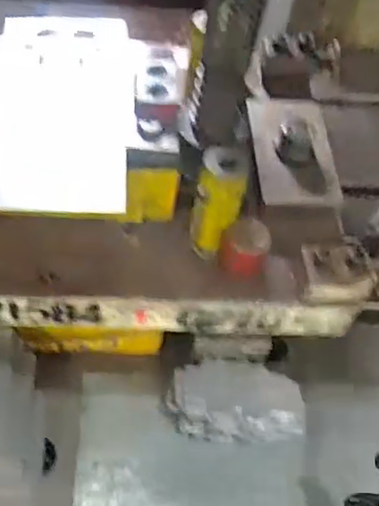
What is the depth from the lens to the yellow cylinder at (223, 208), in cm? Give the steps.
Edges: (228, 147), (208, 257)
Real size across the line of sight ≈ 10.2 cm
Apparent size = sqrt((228 - 208)^2 + (257 - 147)^2) = 112 px
Focal length ≈ 590 px
Distance = focal length * real size / apparent size = 590 * 10.2 / 112 = 53.7 cm
